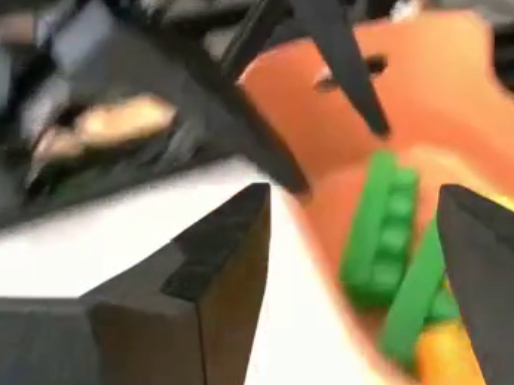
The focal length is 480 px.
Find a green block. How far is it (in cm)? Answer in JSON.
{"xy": [373, 263], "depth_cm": 29.3}
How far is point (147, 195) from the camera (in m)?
0.427
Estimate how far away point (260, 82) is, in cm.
35.1
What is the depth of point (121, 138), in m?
0.457
